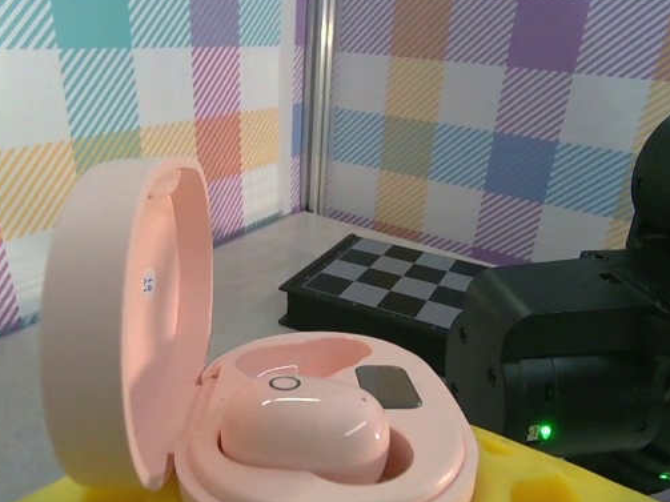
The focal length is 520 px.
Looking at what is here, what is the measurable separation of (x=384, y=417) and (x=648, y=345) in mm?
150

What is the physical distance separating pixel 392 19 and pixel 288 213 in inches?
13.86

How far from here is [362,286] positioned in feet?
1.780

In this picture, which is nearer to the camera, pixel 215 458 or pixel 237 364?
pixel 215 458

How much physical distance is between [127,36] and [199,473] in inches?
24.00

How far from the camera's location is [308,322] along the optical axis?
53.0cm

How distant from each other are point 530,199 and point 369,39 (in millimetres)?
344

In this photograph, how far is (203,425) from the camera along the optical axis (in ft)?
0.219

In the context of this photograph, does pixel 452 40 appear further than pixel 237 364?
Yes

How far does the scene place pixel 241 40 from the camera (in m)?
0.719

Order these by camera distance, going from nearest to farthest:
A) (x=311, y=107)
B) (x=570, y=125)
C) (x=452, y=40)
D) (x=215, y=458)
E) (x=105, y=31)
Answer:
1. (x=215, y=458)
2. (x=105, y=31)
3. (x=570, y=125)
4. (x=452, y=40)
5. (x=311, y=107)

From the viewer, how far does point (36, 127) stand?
19.89 inches

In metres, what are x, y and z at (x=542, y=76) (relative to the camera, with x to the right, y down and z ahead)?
(0.275, -0.231, 0.700)

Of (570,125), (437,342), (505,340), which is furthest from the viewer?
(570,125)

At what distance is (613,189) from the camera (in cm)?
69.2

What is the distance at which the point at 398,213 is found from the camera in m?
0.875

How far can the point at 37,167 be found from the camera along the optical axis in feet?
1.690

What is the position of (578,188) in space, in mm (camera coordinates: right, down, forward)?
(331, -85, 715)

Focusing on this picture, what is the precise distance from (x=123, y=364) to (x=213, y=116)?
2.300ft

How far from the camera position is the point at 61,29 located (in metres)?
0.505

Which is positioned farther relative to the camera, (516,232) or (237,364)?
(516,232)

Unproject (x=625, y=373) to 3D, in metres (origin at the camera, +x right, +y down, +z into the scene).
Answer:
(0.099, 0.042, 0.178)

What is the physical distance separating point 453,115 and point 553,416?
66.5 cm
